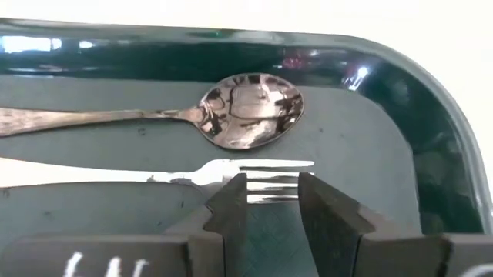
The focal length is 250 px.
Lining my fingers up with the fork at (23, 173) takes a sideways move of 11.6 centimeters to the left.
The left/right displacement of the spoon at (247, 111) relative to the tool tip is 1.1 centimeters to the left.
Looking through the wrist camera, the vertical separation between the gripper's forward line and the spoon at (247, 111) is 2.6 centimeters up.
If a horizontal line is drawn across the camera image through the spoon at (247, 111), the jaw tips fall below it.
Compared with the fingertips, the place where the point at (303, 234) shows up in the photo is lower.
